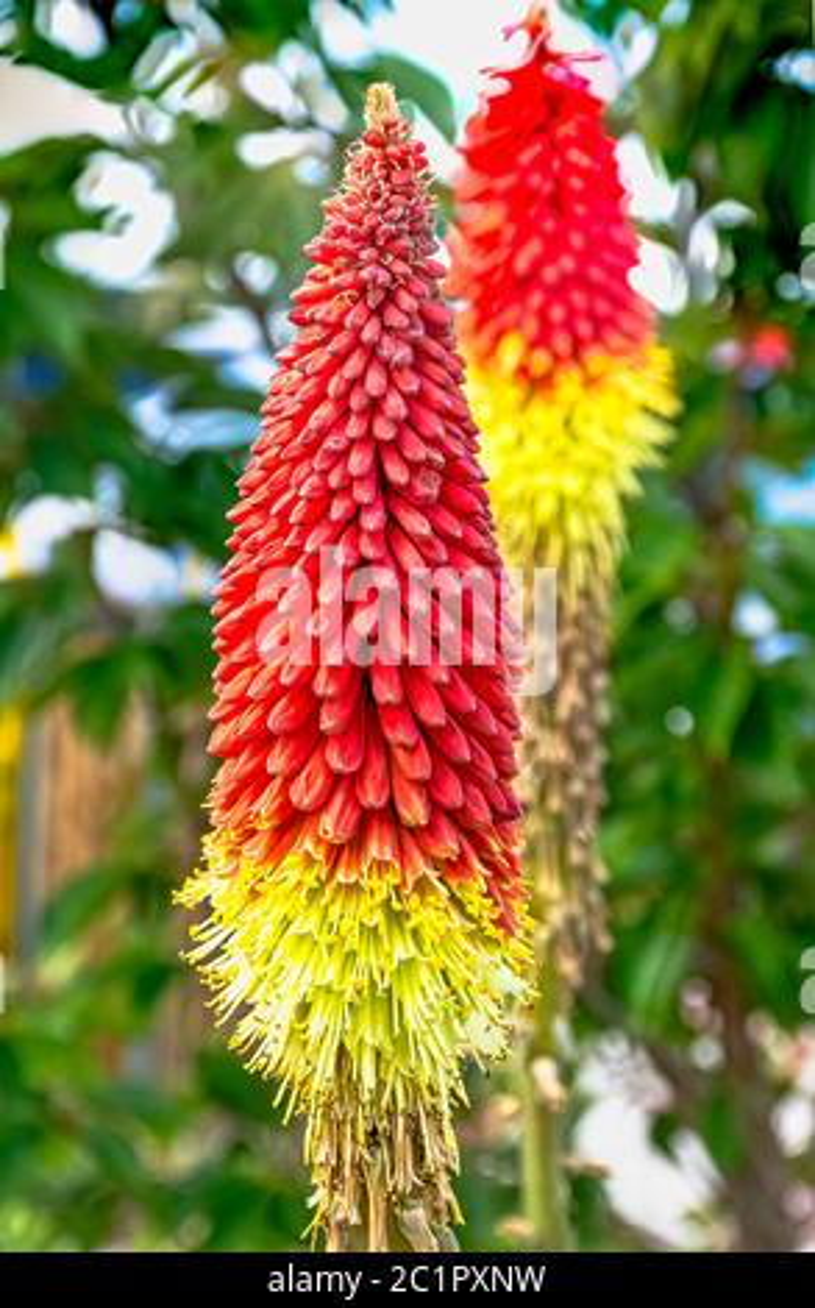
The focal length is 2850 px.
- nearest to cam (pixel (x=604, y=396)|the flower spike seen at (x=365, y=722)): flower spike seen at (x=365, y=722)
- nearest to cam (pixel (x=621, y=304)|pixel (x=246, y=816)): pixel (x=246, y=816)
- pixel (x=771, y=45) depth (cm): 71.6
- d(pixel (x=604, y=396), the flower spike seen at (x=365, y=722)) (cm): 16.0
